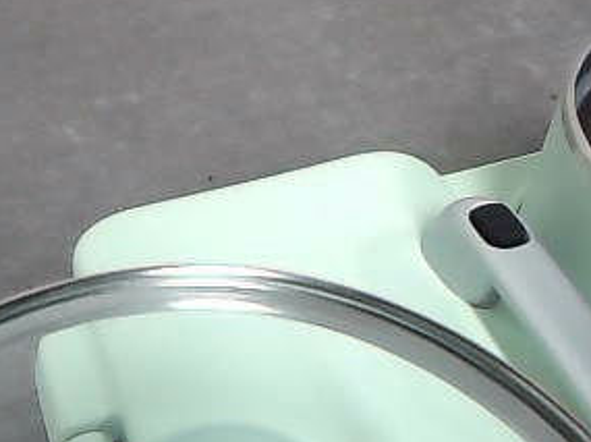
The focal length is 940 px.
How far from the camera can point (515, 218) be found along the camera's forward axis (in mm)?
347

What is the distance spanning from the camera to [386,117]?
1.887 feet

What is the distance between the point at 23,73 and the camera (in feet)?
1.88

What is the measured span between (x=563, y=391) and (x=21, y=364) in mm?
194

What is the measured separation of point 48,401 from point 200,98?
404 millimetres

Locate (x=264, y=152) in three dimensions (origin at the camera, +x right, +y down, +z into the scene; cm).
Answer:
(-1.8, -3.9, 54.6)

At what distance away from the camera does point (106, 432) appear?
0.601ft

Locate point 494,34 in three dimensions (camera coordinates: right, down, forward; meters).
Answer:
(0.130, -0.122, 0.641)

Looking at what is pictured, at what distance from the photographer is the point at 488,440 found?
0.18 metres

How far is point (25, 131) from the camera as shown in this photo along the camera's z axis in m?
0.54

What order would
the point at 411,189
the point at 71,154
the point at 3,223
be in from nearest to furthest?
1. the point at 411,189
2. the point at 3,223
3. the point at 71,154

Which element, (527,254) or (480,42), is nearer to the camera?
(527,254)

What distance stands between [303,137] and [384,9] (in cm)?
14.3

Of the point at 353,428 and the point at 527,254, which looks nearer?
the point at 353,428

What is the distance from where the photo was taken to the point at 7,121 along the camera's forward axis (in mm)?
545

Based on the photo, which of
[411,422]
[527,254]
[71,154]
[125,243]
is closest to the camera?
[411,422]

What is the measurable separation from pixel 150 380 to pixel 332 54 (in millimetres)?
448

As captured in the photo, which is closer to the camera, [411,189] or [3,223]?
[411,189]

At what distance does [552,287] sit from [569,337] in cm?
2.0

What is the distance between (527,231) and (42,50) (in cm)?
36.3

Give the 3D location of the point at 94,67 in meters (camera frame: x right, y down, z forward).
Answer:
(-0.125, -0.096, 0.584)

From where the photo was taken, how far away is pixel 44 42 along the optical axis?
1.956 ft

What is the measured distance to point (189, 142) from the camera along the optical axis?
21.48 inches
